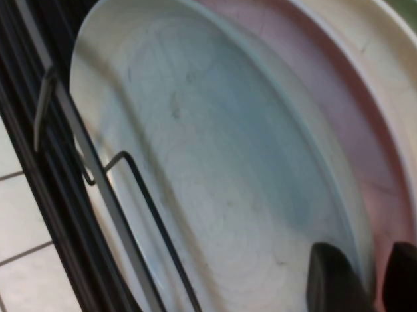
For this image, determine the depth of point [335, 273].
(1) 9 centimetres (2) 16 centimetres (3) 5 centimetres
(1) 9 centimetres
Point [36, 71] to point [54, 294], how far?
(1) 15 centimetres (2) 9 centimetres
(1) 15 centimetres
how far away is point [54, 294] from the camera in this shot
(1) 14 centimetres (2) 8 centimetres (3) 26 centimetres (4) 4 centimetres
(3) 26 centimetres
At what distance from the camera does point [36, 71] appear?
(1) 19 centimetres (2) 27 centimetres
(2) 27 centimetres
